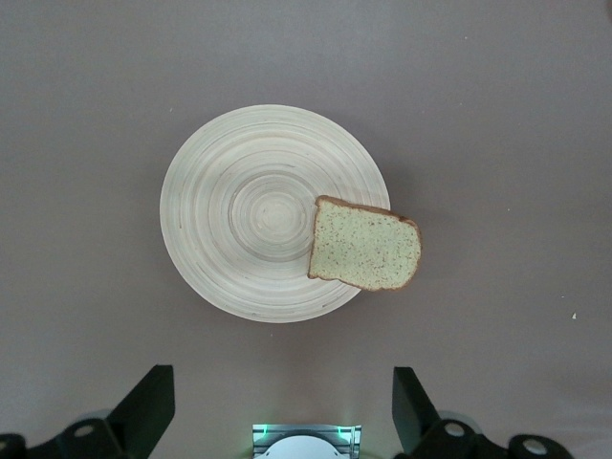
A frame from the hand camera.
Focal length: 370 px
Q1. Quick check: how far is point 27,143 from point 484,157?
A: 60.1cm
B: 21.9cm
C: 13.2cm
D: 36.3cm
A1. A

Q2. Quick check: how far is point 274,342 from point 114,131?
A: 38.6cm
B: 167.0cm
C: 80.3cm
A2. A

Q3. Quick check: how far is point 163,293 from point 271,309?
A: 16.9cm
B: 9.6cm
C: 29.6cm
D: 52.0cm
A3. A

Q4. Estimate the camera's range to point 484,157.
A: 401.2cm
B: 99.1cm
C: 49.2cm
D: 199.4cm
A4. C

